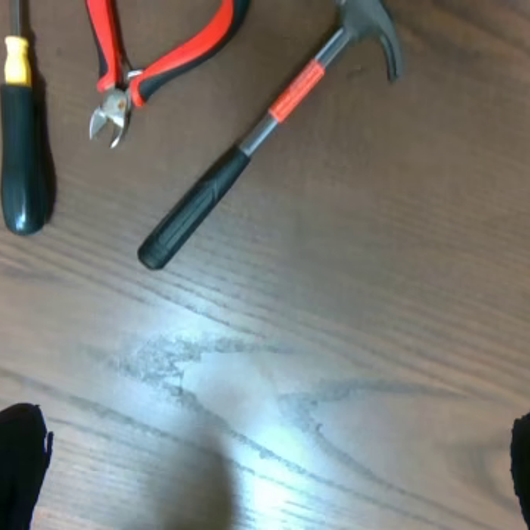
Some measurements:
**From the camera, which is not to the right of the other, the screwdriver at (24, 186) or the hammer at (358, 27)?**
the screwdriver

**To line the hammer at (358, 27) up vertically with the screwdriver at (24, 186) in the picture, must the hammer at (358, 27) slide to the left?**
yes

